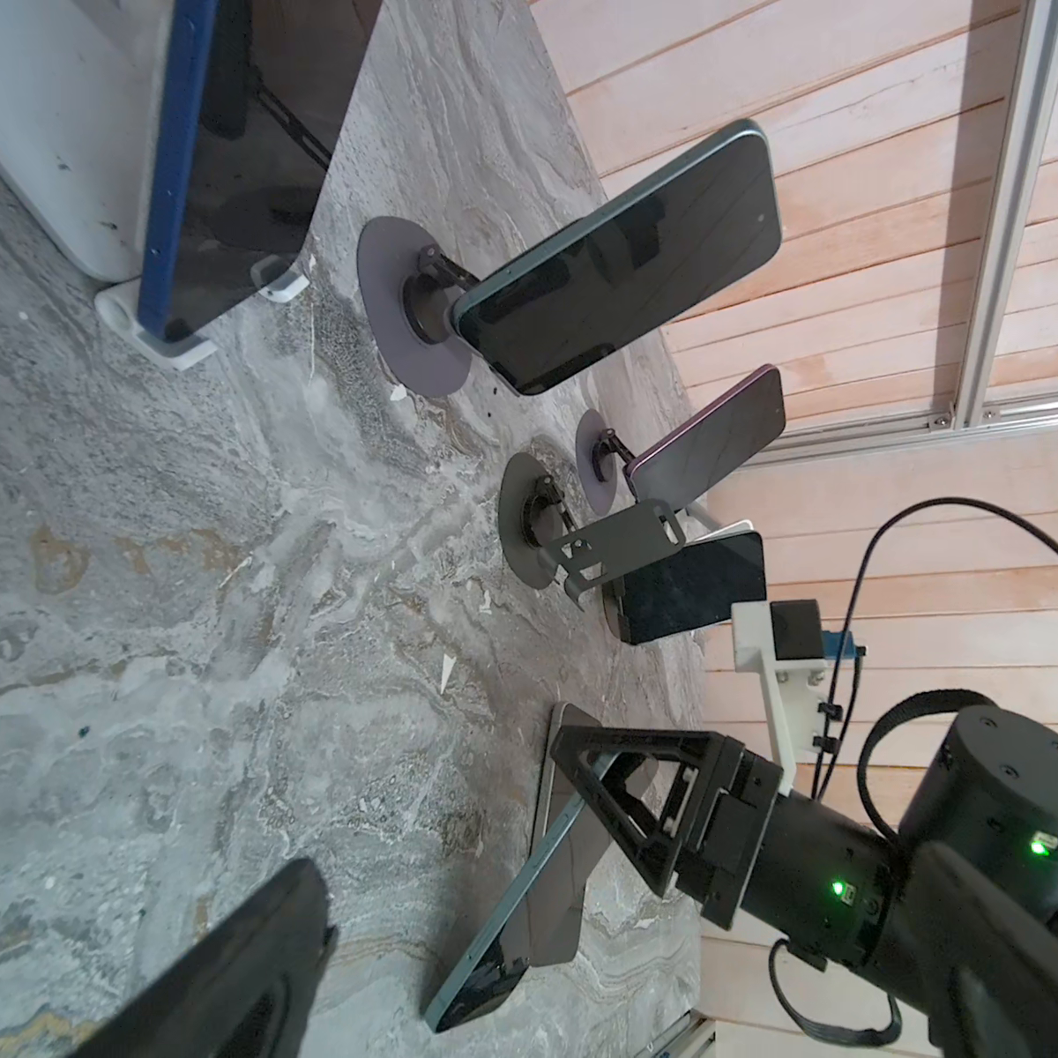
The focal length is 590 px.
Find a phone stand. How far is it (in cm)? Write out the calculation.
Position in the image: (413, 280)
Edges: (411, 390), (419, 226)
Apparent size = sqrt((419 - 411)^2 + (390 - 226)^2) = 164 px
Actual size: about 8.5 cm
Distance = focal length * actual size / apparent size = 590 * 8.5 / 164 = 30.6 cm
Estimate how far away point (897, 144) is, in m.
0.57
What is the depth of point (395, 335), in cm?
29.0
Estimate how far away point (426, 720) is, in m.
0.29
